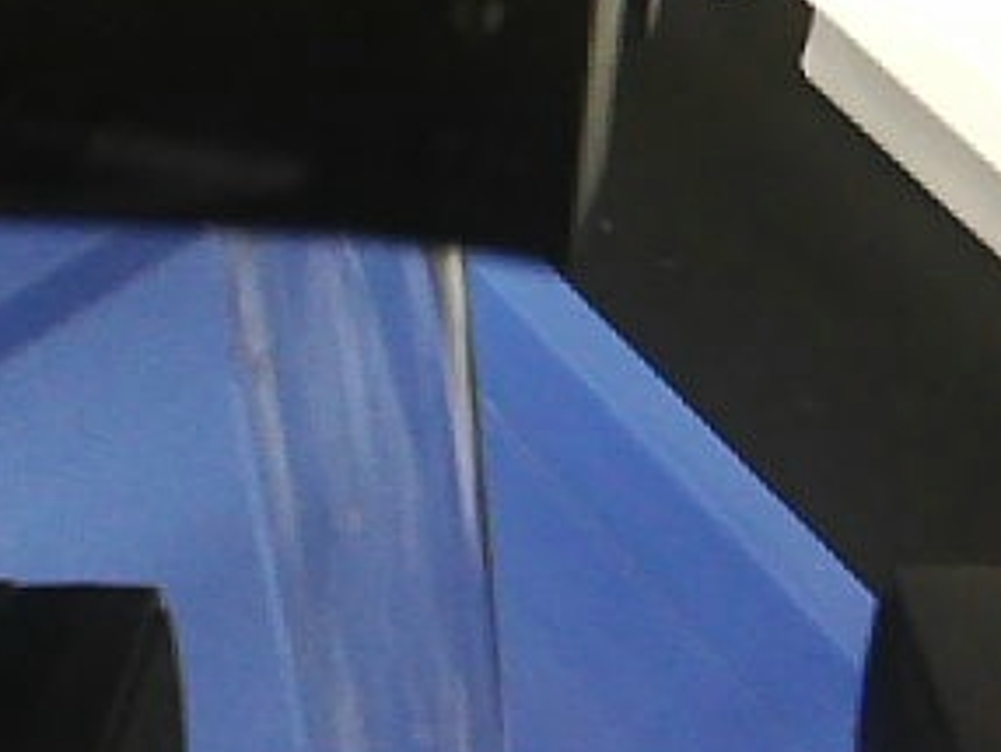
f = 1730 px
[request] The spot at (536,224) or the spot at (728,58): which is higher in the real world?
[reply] spot at (536,224)
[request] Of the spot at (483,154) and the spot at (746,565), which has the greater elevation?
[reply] spot at (483,154)
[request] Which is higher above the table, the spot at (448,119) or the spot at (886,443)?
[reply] spot at (448,119)
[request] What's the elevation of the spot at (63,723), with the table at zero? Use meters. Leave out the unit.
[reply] 0.268
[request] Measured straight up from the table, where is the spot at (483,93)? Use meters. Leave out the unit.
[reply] 0.290
